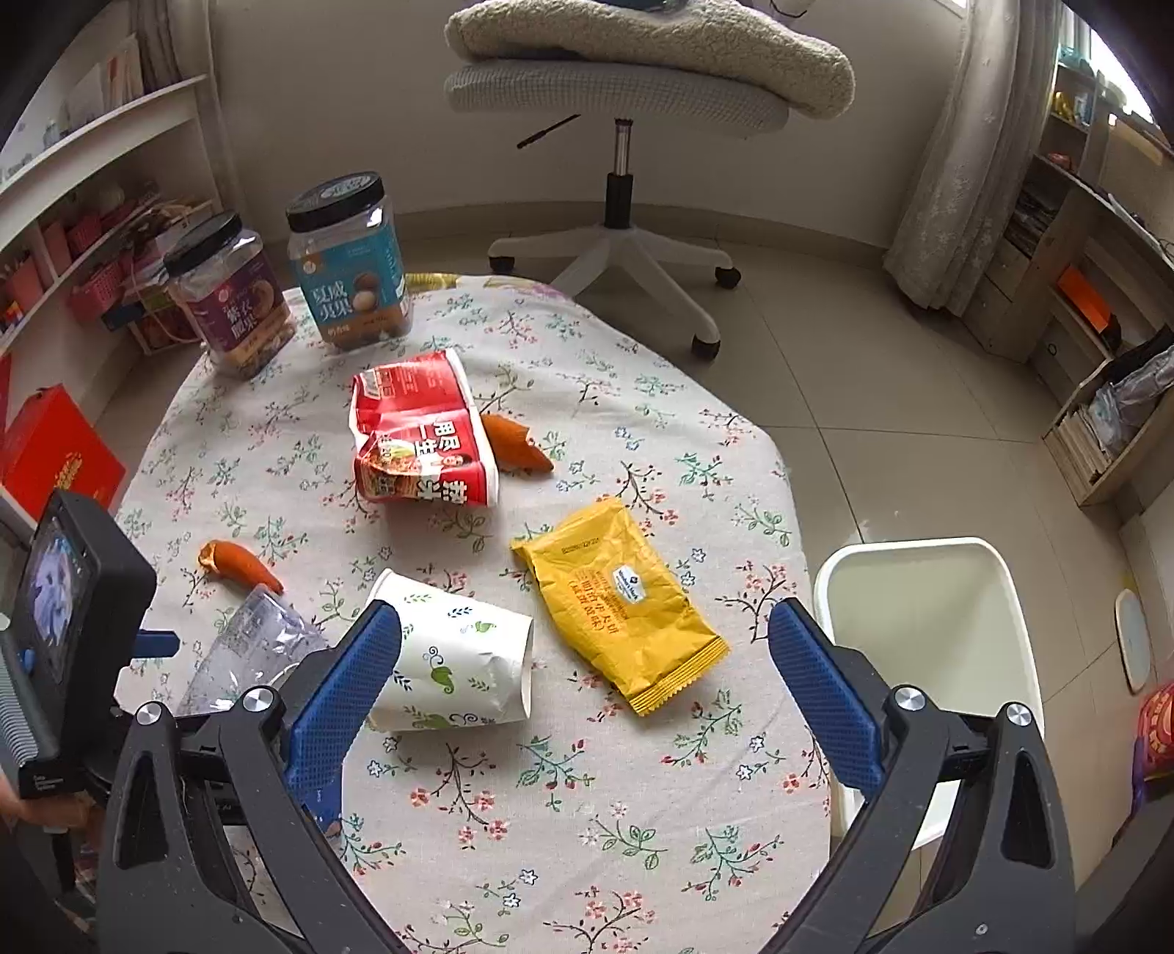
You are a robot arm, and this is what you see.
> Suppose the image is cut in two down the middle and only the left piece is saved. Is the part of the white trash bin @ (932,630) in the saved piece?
no
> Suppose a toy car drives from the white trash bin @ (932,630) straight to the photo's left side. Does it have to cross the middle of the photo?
yes
